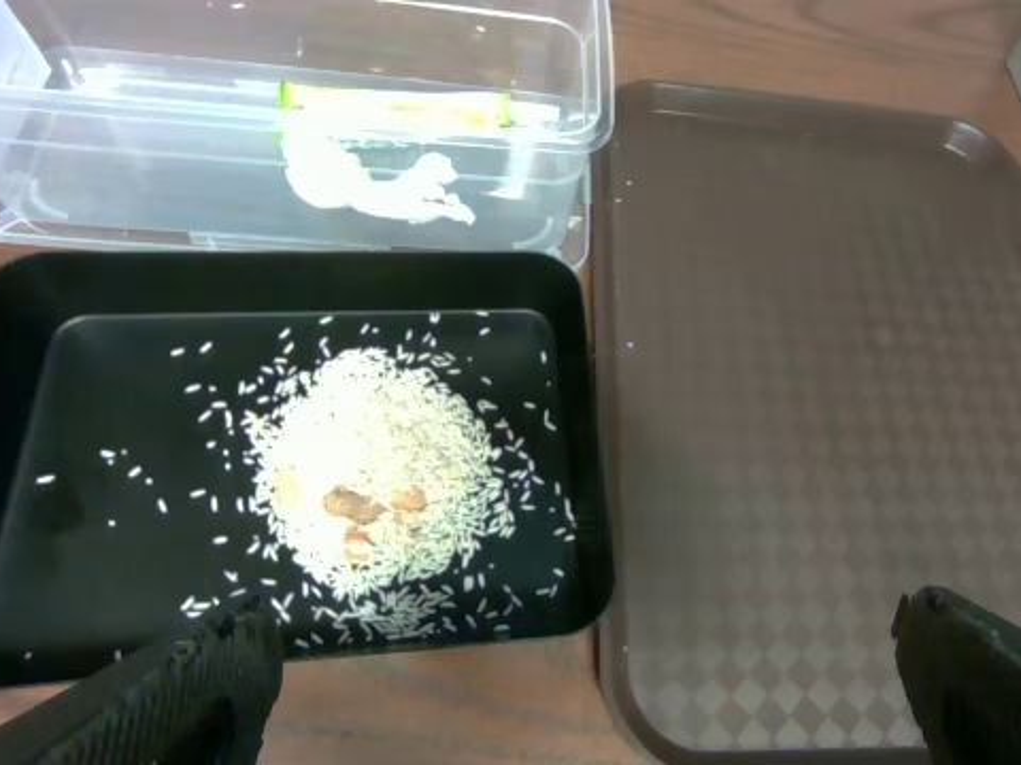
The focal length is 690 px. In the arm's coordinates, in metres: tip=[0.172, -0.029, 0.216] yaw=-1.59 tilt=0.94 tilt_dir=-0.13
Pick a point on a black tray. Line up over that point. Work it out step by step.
Black tray: at (52, 570)
Going straight down, the gripper lands at: (494, 702)
Offset right in the picture ≈ -0.191 m
Offset up in the picture ≈ 0.047 m
Picture right, in the arm's axes = (cos(yaw), sin(yaw)) = (cos(-1.59), sin(-1.59)) = (-0.019, -1.000)
Picture up, in the arm's axes = (-sin(yaw), cos(yaw)) = (1.000, -0.019)
Move = offset right × picture right + offset up × picture up = -0.191 × (-0.019, -1.000) + 0.047 × (1.000, -0.019) = (0.051, 0.190) m
Target = tip + move = (0.172, -0.029) + (0.051, 0.190) = (0.223, 0.161) m
Length of the move = √(0.051² + 0.190²) = 0.197 m
Already lined up (within 0.02 m)? 0.197 ≥ 0.02, so no
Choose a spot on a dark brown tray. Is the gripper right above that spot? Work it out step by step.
Dark brown tray: at (864, 445)
Going straight down, the gripper lands at: (494, 702)
Offset right in the picture ≈ 0.191 m
Offset up in the picture ≈ 0.131 m
Picture right, in the arm's axes = (cos(yaw), sin(yaw)) = (cos(-1.59), sin(-1.59)) = (-0.019, -1.000)
Picture up, in the arm's axes = (-sin(yaw), cos(yaw)) = (1.000, -0.019)
Move = offset right × picture right + offset up × picture up = 0.191 × (-0.019, -1.000) + 0.131 × (1.000, -0.019) = (0.127, -0.193) m
Target = tip + move = (0.172, -0.029) + (0.127, -0.193) = (0.299, -0.222) m
Length of the move = √(0.127² + (-0.193)²) = 0.231 m
Lined up (within 0.02 m)? 0.231 ≥ 0.02, so no
